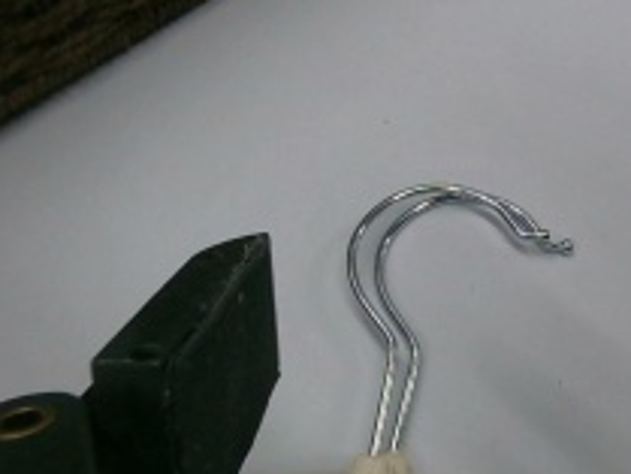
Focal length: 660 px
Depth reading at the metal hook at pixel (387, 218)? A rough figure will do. The metal hook at pixel (387, 218) sits about 19 cm away.
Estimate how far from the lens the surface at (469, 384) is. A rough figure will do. 15 cm.
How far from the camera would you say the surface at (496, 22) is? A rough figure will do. Its depth is about 22 cm.
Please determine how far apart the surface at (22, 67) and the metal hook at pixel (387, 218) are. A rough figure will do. I'd say 13 cm.
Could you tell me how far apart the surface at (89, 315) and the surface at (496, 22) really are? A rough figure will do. About 16 cm apart.
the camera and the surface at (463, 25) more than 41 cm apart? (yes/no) no
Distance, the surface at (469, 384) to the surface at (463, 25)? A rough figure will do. About 13 cm apart.
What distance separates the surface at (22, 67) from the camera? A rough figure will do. It's about 23 cm away.
